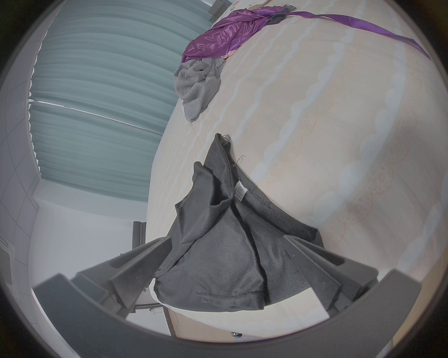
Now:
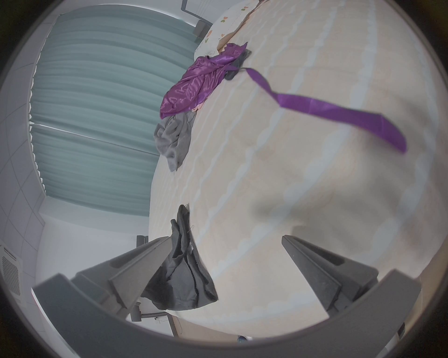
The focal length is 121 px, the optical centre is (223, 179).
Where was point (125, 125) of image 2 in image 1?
[129, 101]
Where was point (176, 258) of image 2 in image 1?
[215, 207]
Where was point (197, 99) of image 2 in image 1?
[229, 46]
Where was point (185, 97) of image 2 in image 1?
[216, 42]
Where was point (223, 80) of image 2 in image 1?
[265, 26]
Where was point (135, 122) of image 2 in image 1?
[140, 97]
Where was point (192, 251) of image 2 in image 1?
[245, 195]
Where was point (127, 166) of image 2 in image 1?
[128, 146]
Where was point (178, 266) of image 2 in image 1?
[210, 230]
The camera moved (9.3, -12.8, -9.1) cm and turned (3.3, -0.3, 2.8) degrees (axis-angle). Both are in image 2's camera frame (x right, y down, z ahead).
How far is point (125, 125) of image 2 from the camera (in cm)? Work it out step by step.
Same point in image 1: (129, 101)
Lens distortion: too large to triangulate
Estimated depth ≈ 119.5 cm
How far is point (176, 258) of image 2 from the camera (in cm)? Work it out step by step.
Same point in image 1: (215, 207)
Lens distortion: too large to triangulate
Estimated depth ≈ 21.5 cm
